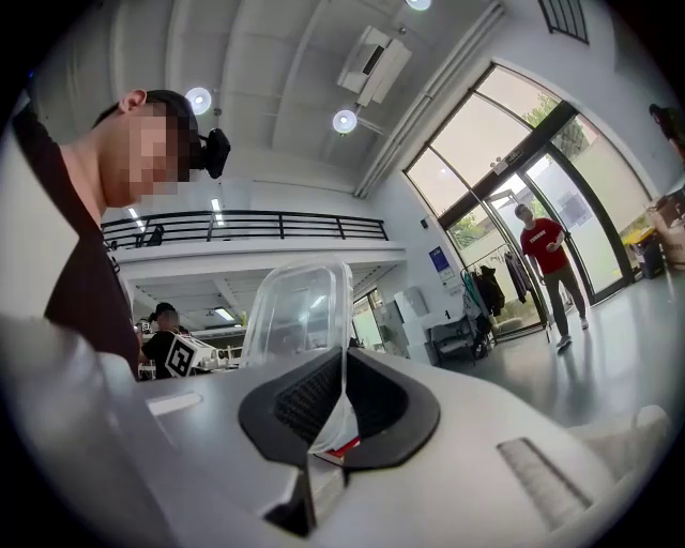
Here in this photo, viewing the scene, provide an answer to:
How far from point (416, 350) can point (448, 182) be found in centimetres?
345.6

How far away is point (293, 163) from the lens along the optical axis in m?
3.82

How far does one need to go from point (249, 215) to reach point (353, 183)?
10.206 ft

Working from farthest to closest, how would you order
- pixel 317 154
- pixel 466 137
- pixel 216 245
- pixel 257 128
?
pixel 317 154 → pixel 257 128 → pixel 466 137 → pixel 216 245

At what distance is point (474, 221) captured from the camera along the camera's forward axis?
95.70 inches

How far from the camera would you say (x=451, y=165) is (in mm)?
2621

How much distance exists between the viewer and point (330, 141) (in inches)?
145.31

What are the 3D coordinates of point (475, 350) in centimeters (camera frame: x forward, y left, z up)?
(199.8, -205.8, -129.9)

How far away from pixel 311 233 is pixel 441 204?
2.76 metres

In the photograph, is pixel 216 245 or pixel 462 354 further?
pixel 462 354

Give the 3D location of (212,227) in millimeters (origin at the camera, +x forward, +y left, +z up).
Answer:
(2232, 2269, 705)

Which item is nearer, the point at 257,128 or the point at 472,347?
the point at 472,347

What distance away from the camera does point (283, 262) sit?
7.627ft

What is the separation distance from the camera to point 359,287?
5171mm

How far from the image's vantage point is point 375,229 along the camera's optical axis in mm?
3962

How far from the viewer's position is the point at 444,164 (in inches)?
108.28

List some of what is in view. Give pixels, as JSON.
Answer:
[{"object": "clear plastic container", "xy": [301, 311]}]

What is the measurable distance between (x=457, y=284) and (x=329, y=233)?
2.68 metres
